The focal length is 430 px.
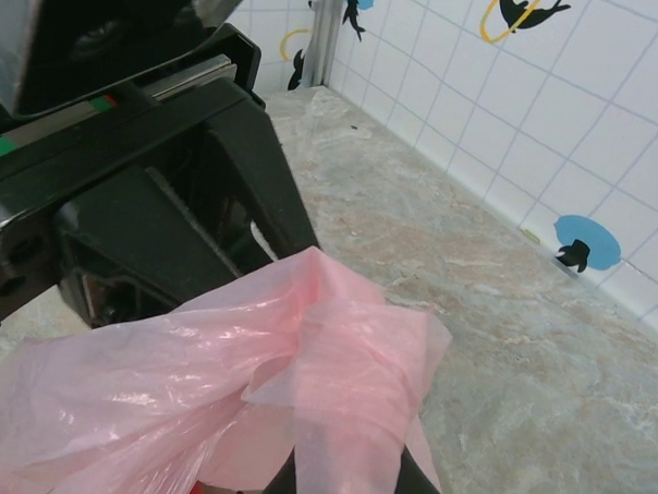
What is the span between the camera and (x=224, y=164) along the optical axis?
4.56 inches

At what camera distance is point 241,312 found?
93 millimetres

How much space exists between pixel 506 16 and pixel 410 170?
0.238m

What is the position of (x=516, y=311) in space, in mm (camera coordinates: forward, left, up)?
(479, -214, -73)

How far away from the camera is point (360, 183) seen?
23.78 inches

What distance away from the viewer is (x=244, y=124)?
118mm

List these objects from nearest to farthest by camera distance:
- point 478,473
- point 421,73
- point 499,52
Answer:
point 478,473, point 499,52, point 421,73

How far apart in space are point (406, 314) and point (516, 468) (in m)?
0.339

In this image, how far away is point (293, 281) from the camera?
0.327ft

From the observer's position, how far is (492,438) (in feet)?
1.202

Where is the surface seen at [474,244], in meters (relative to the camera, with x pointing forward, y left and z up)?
(0.551, -0.190, 0.003)

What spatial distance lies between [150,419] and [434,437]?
324 mm

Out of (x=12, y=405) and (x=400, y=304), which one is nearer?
(x=12, y=405)

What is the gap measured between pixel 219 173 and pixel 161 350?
5.1 cm

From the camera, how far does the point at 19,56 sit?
68 mm

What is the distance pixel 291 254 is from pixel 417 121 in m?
0.652

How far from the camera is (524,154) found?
0.582m

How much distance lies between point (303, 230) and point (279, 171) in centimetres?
1.8

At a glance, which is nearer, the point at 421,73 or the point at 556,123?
the point at 556,123

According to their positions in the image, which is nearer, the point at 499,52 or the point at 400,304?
the point at 400,304

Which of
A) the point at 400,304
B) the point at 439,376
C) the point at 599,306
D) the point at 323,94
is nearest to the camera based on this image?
the point at 439,376

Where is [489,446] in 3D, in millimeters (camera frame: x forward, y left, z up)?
(361, -138, -171)

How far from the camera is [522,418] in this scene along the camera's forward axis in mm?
385
